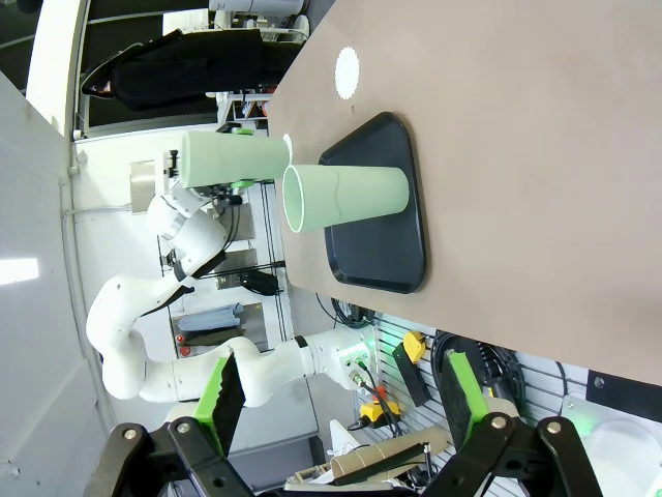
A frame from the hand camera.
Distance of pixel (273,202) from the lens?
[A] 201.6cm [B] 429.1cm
B
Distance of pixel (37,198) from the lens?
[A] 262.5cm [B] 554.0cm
A
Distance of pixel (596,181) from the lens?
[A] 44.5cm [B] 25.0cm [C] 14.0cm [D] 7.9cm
B
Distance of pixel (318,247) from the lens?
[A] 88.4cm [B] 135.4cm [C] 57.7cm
A
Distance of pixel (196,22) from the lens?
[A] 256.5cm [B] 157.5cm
A
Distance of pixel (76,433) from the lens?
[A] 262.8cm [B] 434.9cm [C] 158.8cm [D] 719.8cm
A
